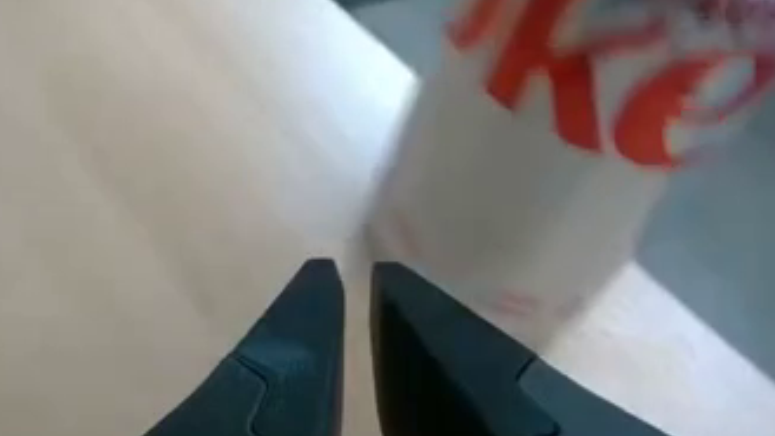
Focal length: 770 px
Robot self-check: advance 0.27 m in gripper direction; still short of the light wood board near (x=22, y=107)? no
How much lateral travel brings the tool tip in line with the light wood board near (x=22, y=107)? Report lengths in meters. Roughly is fine. Just the number. Count right as positive. -0.09
